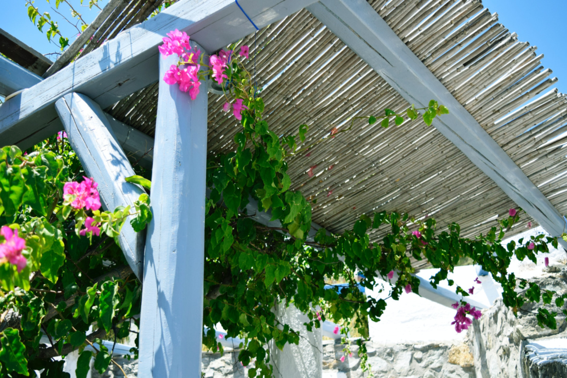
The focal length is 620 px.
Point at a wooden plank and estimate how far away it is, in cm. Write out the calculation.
Location: (103, 166)
Edge pixels: (73, 93), (141, 280)
Size in the image = √((141 - 73)² + (280 - 93)²) = 199 px
Physical size ≈ 58.3 cm
Depth = focal length × physical size / size in the image = 620 × 58.3 / 199 = 181.6 cm
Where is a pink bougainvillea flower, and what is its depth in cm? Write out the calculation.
Location: (82, 194)
Edge pixels: (64, 184), (99, 202)
Size in the image = √((99 - 64)² + (202 - 184)²) = 39 px
Physical size ≈ 10.3 cm
Depth = focal length × physical size / size in the image = 620 × 10.3 / 39 = 163.7 cm
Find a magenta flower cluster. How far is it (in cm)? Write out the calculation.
Location: (185, 62)
Edge pixels: (173, 30), (193, 99)
Size in the image = √((193 - 173)² + (99 - 30)²) = 72 px
Physical size ≈ 20.6 cm
Depth = focal length × physical size / size in the image = 620 × 20.6 / 72 = 177.4 cm
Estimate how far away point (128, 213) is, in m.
1.622
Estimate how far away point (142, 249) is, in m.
1.668
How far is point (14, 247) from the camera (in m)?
1.262
